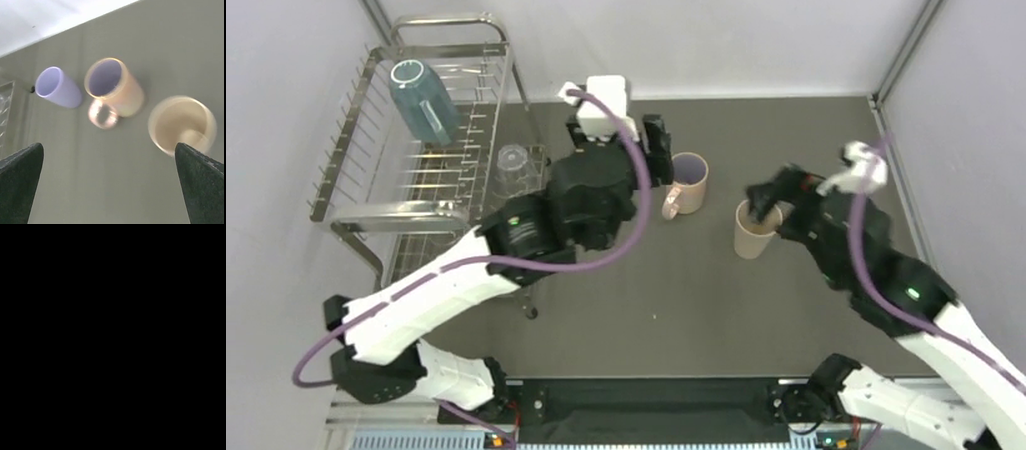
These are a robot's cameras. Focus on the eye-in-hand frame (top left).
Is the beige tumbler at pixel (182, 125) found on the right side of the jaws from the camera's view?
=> Yes
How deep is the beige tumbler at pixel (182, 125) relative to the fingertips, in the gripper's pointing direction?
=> 169 mm
